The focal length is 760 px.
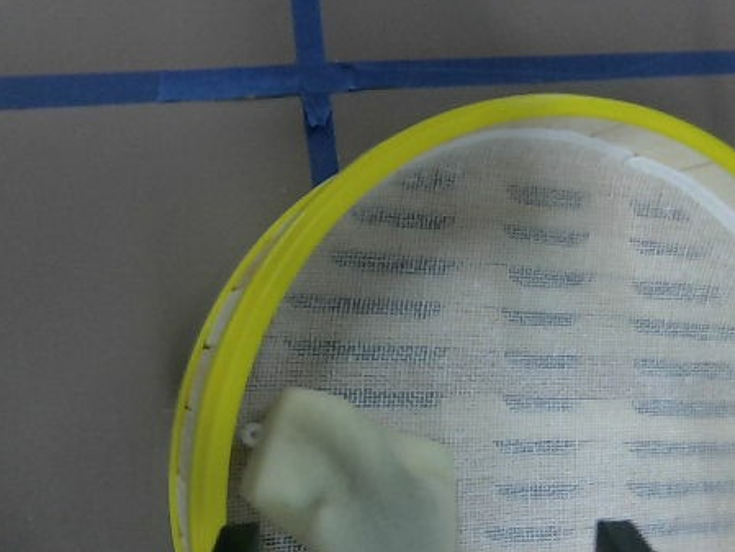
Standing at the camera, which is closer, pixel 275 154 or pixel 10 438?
pixel 10 438

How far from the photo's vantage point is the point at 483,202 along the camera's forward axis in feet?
0.78

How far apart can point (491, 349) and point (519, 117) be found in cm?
7.4

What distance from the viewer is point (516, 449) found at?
244mm

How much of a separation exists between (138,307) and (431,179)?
98 mm

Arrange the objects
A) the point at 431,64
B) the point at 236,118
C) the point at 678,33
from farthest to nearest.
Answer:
the point at 678,33
the point at 431,64
the point at 236,118

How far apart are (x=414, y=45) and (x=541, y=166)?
6.6 centimetres

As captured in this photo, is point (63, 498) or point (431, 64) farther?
point (431, 64)

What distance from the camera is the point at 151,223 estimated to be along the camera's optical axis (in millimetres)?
234

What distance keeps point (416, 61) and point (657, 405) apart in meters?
0.15

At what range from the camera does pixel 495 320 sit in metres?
0.24

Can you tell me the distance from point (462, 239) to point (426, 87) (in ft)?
0.21

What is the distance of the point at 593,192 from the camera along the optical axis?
24.7 cm

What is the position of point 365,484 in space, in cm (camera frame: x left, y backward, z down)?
(0.0, -21.6, 5.9)

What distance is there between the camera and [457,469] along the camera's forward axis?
237 mm

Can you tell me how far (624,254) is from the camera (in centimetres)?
25.5

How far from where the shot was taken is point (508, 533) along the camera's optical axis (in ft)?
0.79

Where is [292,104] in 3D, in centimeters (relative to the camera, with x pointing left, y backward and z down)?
(2.5, -25.1, -5.7)

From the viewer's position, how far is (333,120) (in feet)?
0.84

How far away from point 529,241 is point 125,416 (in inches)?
5.43

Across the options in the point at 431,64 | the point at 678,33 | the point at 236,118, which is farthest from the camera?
the point at 678,33

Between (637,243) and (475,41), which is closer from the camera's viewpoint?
(637,243)

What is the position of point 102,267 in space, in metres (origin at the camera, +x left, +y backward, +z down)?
(0.080, -0.229, -0.002)
